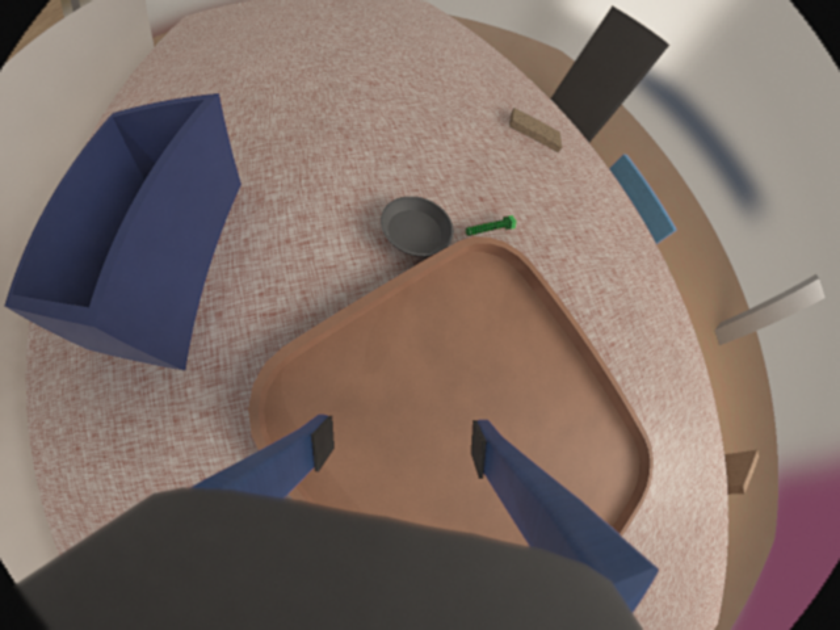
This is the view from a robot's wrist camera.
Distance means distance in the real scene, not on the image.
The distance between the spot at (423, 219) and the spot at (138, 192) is 19.7 centimeters.
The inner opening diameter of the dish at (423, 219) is 5.3 centimeters.
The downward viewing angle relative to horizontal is 65°.
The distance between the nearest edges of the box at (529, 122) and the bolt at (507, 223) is 17.7 centimeters.
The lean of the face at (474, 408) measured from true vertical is 90°.
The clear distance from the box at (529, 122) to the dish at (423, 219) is 21.2 centimeters.
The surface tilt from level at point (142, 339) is 90°.
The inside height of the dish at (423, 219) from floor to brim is 1.0 centimeters.
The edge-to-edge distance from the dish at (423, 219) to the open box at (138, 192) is 12.2 centimeters.
